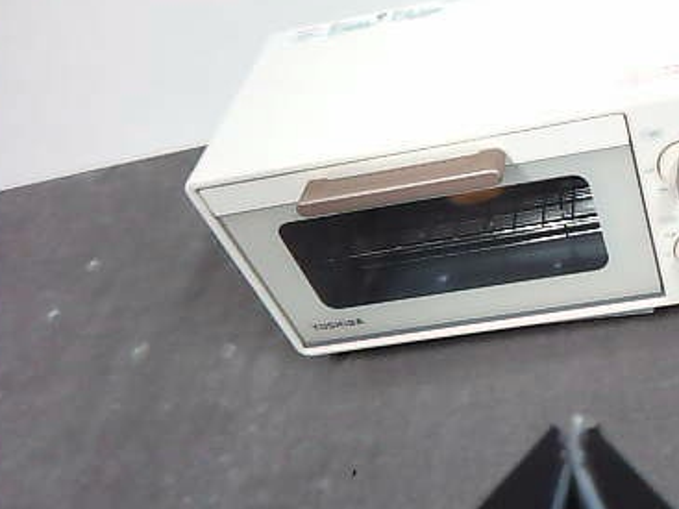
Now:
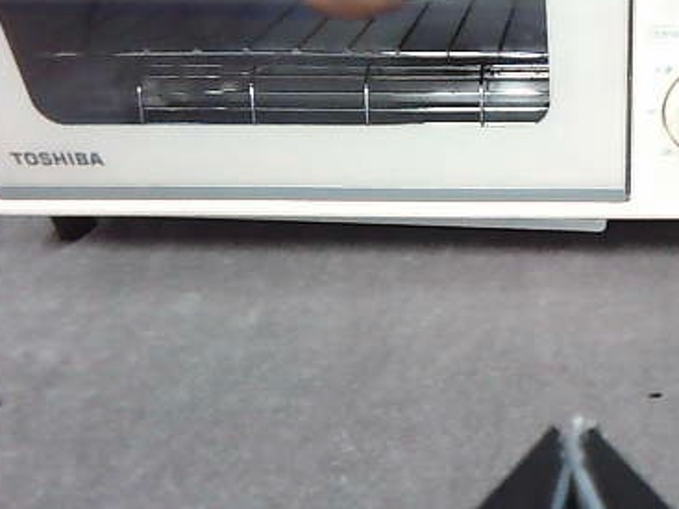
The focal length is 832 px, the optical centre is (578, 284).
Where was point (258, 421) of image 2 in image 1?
[488, 465]
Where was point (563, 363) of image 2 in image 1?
[641, 406]
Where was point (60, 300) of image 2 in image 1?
[357, 401]
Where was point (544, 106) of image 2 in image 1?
[605, 258]
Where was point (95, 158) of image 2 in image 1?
[358, 321]
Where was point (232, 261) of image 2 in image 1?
[440, 359]
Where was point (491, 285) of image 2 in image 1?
[592, 355]
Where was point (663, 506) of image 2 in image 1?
on the gripper
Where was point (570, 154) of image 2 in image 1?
[625, 279]
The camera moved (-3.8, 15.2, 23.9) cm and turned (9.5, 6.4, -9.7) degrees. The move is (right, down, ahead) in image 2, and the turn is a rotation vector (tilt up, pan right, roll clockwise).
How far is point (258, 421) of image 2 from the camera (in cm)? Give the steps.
In image 1: (488, 465)
Lens distortion: small
Without the rotation = (488, 465) rotated by (-9.5, -6.4, 9.7) degrees = (342, 594)
Parallax in y = 594 - 421 = 173 px
Pixels from centre = 594 - 284 = 310 px
Depth = (focal length · move down - pixels from centre · move ahead) / parallax = (832 · 15.2 - 310 · 23.9) / 173 = (12646.4 - 7409) / 173 = 5237.4 / 173 = 30.3 cm
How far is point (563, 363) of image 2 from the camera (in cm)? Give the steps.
In image 1: (641, 406)
Lens distortion: small
Without the rotation = (641, 406) rotated by (-9.5, -6.4, 9.7) degrees = (515, 552)
Parallax in y = 552 - 363 = 189 px
Pixels from centre = 552 - 284 = 268 px
Depth = (focal length · move down - pixels from centre · move ahead) / parallax = (832 · 15.2 - 268 · 23.9) / 189 = (12646.4 - 6405.2) / 189 = 6241.2 / 189 = 33.0 cm
